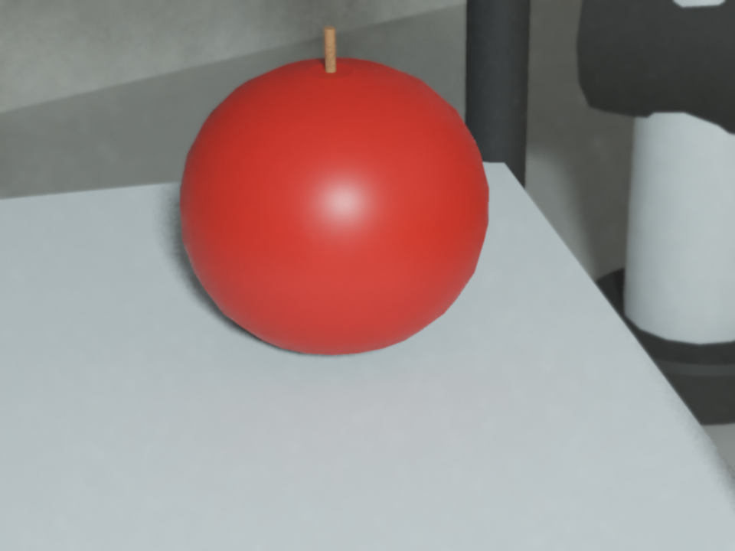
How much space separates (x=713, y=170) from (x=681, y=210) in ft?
0.087

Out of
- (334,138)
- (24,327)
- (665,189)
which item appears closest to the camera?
(334,138)

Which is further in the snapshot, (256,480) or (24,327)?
(24,327)

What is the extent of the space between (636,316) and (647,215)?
0.059 m

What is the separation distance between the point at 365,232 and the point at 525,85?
0.505 ft

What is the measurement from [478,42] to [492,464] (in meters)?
0.173

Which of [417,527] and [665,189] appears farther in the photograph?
[665,189]

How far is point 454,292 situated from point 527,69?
13.5cm

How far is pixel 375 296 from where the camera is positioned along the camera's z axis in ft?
1.188

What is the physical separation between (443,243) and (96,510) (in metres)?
0.096

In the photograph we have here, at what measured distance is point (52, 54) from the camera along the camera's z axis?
1.243 metres

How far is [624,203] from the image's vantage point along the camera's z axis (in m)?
1.066

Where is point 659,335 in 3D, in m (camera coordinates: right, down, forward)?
(0.149, 0.031, 0.834)

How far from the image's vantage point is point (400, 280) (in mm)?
362

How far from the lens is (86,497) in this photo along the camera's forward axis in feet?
1.123

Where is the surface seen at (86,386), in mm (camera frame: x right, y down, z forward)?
(-66, 26, 383)

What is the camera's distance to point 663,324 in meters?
0.830

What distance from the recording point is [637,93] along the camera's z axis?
0.779 meters

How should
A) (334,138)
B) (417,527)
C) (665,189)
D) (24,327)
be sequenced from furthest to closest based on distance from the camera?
1. (665,189)
2. (24,327)
3. (334,138)
4. (417,527)

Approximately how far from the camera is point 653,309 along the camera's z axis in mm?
831

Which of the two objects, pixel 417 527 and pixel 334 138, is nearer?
pixel 417 527

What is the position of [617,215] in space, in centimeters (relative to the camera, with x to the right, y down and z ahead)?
(16.0, -3.9, 105.0)

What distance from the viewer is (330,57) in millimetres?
372
